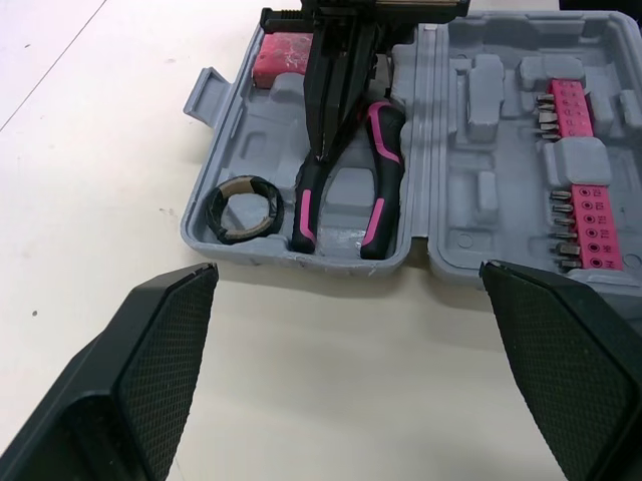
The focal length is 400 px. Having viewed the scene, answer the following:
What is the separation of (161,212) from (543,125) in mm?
237

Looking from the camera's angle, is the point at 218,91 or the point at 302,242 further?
the point at 218,91

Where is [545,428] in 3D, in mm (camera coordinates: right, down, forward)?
(44, 36, 76)

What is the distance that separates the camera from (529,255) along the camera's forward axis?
188 mm

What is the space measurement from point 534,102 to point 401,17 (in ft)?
0.338

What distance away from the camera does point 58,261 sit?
244 millimetres

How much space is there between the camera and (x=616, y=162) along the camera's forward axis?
0.213 metres

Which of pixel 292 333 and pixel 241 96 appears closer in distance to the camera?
pixel 292 333

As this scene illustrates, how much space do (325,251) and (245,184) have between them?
64 mm

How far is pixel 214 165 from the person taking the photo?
23.8 cm

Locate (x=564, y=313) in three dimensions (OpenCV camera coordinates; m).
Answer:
(0.044, 0.012, 0.069)

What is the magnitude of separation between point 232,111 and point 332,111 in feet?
0.272

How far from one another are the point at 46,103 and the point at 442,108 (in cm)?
32.9

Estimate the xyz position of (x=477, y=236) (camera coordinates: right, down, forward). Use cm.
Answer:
(7.8, -0.4, 19.2)

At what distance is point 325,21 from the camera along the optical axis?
0.206 meters

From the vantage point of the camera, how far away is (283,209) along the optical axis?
0.734 ft

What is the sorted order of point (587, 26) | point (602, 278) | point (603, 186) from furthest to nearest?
1. point (587, 26)
2. point (603, 186)
3. point (602, 278)

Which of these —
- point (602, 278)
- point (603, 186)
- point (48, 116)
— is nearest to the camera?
point (602, 278)

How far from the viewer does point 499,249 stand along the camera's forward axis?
0.621 ft

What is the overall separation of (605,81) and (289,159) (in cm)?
20.2

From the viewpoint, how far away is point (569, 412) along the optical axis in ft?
0.225

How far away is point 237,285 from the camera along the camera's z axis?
213 mm

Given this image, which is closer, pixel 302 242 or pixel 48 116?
pixel 302 242
